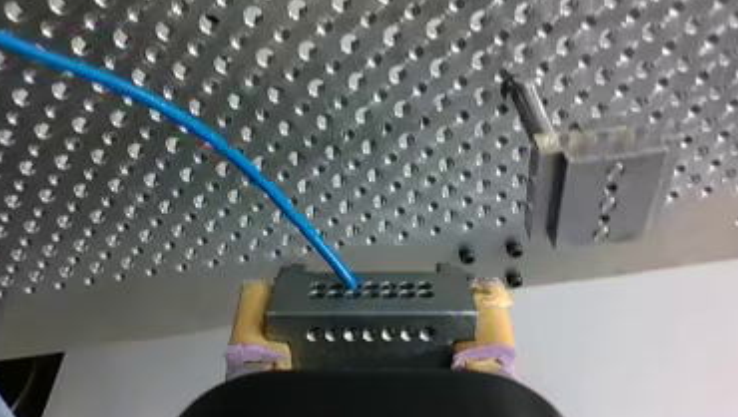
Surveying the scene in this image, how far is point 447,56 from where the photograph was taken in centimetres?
28.6

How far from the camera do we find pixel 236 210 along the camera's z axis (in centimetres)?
34.5

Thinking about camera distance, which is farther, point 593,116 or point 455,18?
point 593,116

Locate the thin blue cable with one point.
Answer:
[190, 128]

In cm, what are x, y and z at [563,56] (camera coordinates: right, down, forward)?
(9.3, -7.3, 28.9)

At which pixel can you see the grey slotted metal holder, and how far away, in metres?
(605, 192), 0.193 metres

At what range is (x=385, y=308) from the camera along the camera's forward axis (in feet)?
0.38

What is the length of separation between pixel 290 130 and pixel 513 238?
6.12 inches

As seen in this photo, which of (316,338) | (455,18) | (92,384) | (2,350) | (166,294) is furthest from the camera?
(92,384)

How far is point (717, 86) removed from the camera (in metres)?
0.31

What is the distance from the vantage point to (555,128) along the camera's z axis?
316 millimetres

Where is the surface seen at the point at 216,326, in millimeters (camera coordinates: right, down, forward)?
(-106, 82, 418)

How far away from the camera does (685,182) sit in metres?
0.35

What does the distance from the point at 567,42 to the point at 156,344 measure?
343mm

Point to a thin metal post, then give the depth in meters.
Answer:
[521,98], 0.290 meters

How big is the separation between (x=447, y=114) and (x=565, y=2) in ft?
0.24

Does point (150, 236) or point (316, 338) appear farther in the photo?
point (150, 236)

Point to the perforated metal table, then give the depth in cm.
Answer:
(238, 18), 26.9 cm

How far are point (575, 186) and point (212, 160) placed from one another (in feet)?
0.65

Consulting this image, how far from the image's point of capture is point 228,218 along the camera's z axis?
34.9 cm

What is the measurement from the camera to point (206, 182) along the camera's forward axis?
13.00 inches
